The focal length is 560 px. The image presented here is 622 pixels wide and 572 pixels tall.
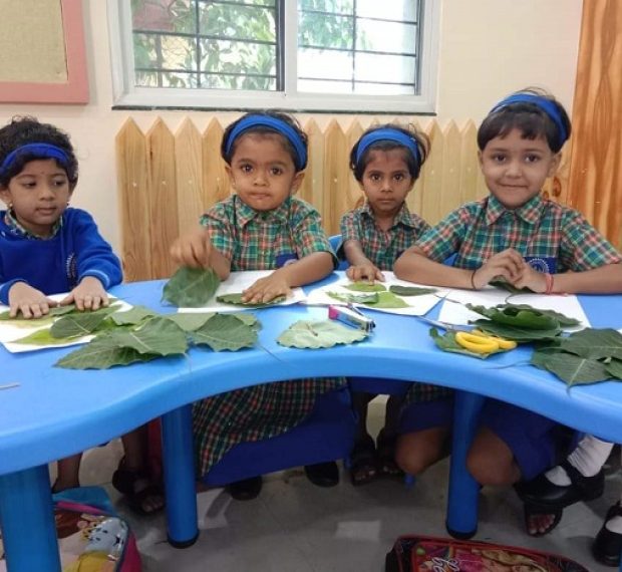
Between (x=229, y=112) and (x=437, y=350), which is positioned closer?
(x=437, y=350)

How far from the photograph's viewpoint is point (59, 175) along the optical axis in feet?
4.64

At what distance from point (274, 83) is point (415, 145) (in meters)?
0.98

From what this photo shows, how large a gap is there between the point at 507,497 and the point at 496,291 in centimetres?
66

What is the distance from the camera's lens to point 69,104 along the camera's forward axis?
1975 millimetres

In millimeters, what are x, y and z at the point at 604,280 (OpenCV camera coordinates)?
(599, -11, 1152)

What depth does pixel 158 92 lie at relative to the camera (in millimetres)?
2160

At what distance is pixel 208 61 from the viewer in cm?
229

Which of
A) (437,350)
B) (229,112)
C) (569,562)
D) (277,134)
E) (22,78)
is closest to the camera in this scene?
(437,350)

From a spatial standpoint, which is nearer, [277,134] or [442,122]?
[277,134]

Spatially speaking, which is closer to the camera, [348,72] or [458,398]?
[458,398]

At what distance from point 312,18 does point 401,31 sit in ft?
1.52

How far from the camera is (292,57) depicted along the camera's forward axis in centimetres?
236

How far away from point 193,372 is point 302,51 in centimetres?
206

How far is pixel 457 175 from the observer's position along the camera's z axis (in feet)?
8.78

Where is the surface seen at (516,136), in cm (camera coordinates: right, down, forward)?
(48, -35, 131)

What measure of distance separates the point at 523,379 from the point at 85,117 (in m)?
1.83

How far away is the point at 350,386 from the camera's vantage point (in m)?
1.43

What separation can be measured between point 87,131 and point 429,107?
1.51 metres

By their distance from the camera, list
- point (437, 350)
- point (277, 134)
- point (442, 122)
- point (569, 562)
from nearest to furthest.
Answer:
1. point (437, 350)
2. point (569, 562)
3. point (277, 134)
4. point (442, 122)

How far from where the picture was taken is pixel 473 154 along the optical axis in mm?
2689

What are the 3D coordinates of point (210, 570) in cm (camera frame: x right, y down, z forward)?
(-22, 62, 123)

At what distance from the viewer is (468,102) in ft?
8.77
